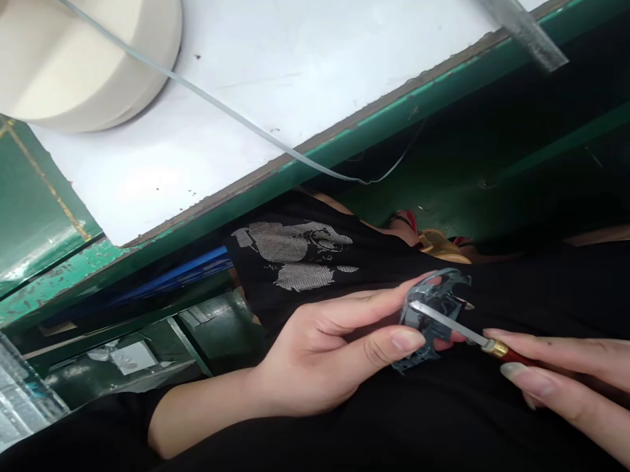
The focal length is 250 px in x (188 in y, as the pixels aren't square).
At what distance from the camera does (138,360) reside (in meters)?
1.332

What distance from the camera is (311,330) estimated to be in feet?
0.520

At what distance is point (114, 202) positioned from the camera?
0.878 feet

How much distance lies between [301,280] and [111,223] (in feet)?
0.740

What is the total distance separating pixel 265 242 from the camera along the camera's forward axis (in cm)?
39.4

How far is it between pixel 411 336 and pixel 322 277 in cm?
21.8

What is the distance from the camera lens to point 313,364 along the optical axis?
5.70 inches

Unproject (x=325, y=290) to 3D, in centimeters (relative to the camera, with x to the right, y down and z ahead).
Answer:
(1.6, 10.2, 34.6)

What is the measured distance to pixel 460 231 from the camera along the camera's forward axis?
2.782 ft

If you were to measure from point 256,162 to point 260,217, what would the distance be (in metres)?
0.204

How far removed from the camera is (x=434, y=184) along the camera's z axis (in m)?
0.854

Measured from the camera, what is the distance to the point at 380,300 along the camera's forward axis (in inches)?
6.00

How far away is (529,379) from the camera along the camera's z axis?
118mm

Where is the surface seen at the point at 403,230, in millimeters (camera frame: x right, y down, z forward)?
(242, -17, 678)

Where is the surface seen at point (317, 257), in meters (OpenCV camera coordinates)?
(0.004, 0.043, 0.371)
